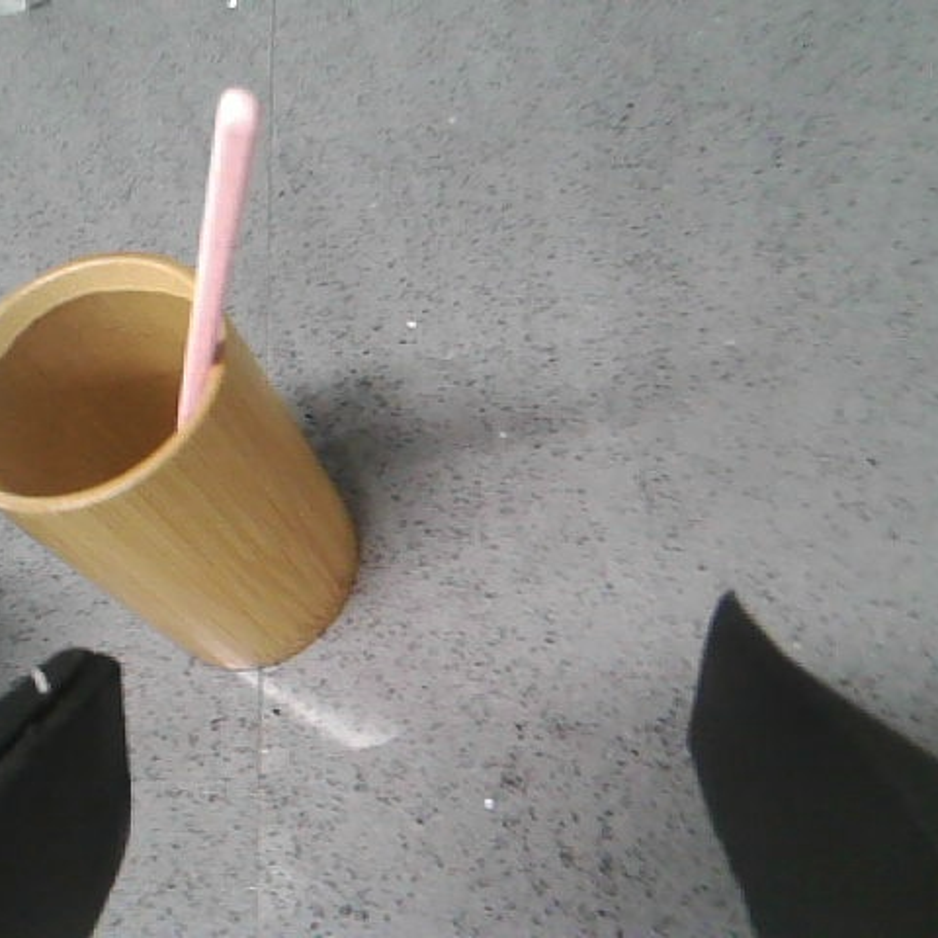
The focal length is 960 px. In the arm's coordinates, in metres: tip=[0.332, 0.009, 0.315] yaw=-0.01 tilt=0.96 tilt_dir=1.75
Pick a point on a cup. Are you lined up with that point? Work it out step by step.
Cup: at (210, 522)
Going straight down, the gripper lands at: (600, 924)
Gap right in the picture ≈ -0.080 m
Gap up in the picture ≈ 0.088 m
Picture right, in the arm's axes = (cos(yaw), sin(yaw)) = (cos(-0.01), sin(-0.01)) = (1.000, -0.010)
Picture up, in the arm's axes = (-sin(yaw), cos(yaw)) = (0.010, 1.000)
Move = gap right × picture right + gap up × picture up = -0.080 × (1.000, -0.010) + 0.088 × (0.010, 1.000) = (-0.079, 0.089) m
Goal = tip + move = (0.332, 0.009) + (-0.079, 0.089) = (0.253, 0.098) m
Length of the move = √((-0.079)² + 0.089²) = 0.119 m
Lined up (within 0.02 m)? 0.119 ≥ 0.02, so no
